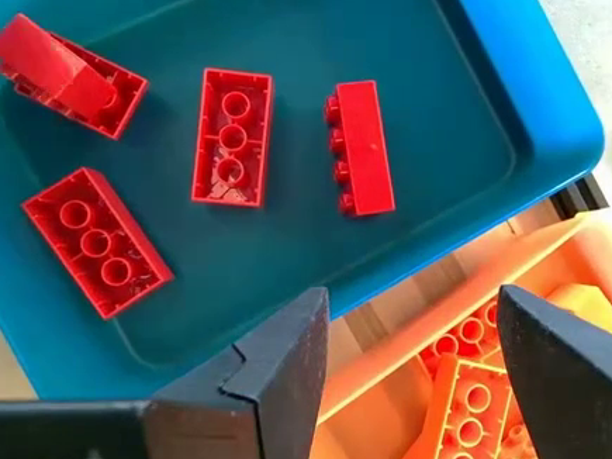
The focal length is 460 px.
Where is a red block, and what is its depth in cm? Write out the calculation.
Position in the image: (79, 216)
Endpoints: (57, 183), (139, 299)
Size in pixels = sqrt((139 - 57)^2 + (299 - 183)^2) = 142 px
True size ≈ 6.6 cm
Depth = focal length * true size / size in pixels = 460 * 6.6 / 142 = 21.4 cm
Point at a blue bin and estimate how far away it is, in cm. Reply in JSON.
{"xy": [442, 34], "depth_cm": 26.9}
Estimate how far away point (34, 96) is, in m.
0.201
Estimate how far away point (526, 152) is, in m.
0.267
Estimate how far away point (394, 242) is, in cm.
25.8
